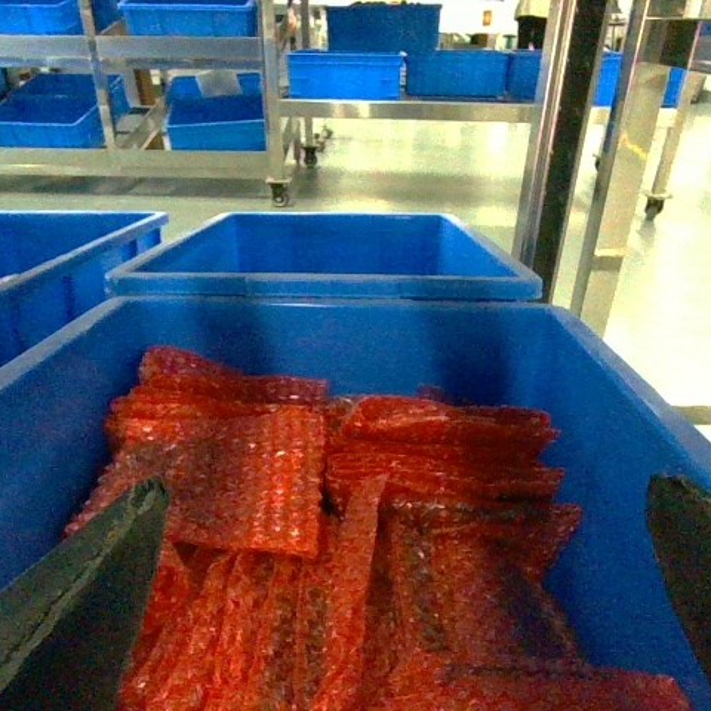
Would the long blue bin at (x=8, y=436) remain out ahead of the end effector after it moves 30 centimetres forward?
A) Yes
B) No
B
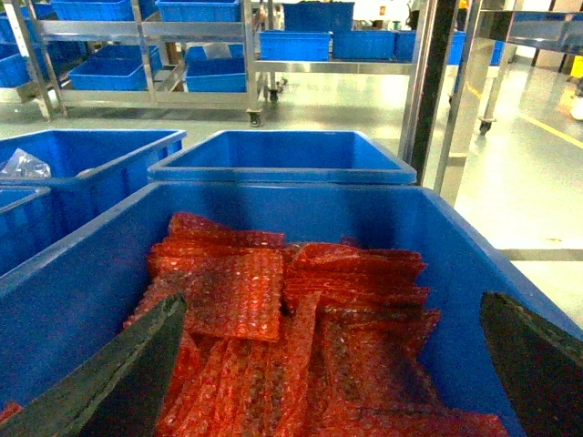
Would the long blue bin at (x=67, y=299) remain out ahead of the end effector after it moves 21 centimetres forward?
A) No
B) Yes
A
